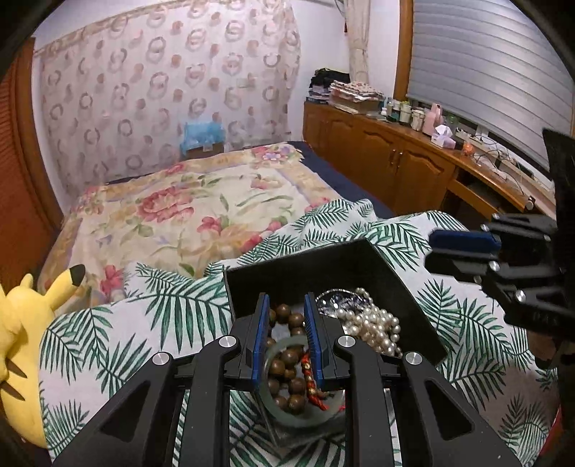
Query: Looking at this photo, is the spot at pixel 281,156 farther from the camera than the spot at pixel 252,86?
A) No
B) Yes
Result: A
Query: Would you say the spot at pixel 320,163 sits under 300 cm away from the camera?
A) Yes
B) No
Result: A
Query: Give the depth of the spot at pixel 412,174 relative to the camera.
A) 113.4 cm
B) 176.9 cm
Result: A
Query: Depth estimate for the spot at pixel 274,55, please.
A) 242.3 cm
B) 136.1 cm
Result: B
Query: Which is the far one, the spot at pixel 153,210 or the spot at pixel 272,329?
A) the spot at pixel 272,329
B) the spot at pixel 153,210
Result: B
Query: What's the as-the-crow-flies distance from the spot at pixel 272,329 to the spot at pixel 320,163?
A) 524.1 cm
B) 243.8 cm
C) 52.8 cm
D) 113.4 cm
Result: D
Query: Distance, the spot at pixel 412,174 to the spot at pixel 281,156?
A) 208.6 cm
B) 80.1 cm
C) 129.2 cm
Result: B
Query: Estimate, in the real 3D scene, the distance from the spot at pixel 274,55 to the spot at pixel 153,210.
A) 163.1 cm
B) 18.8 cm
C) 79.3 cm
D) 38.6 cm
Result: A
